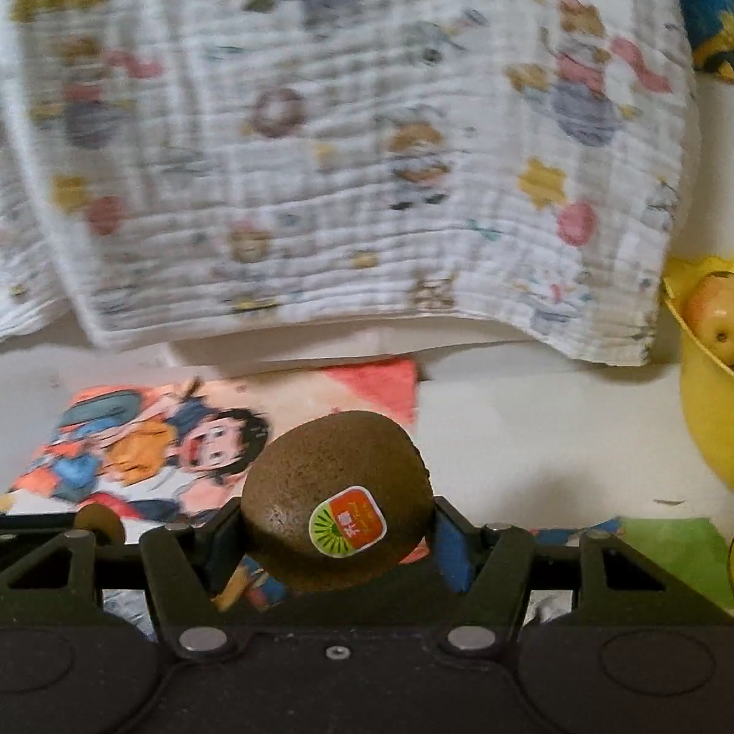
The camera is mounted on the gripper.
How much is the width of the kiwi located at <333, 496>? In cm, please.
5 cm.
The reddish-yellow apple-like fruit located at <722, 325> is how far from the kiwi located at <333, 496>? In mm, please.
250 mm.
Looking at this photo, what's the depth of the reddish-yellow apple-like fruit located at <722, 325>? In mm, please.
196 mm.
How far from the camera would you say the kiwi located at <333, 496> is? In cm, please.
12 cm.
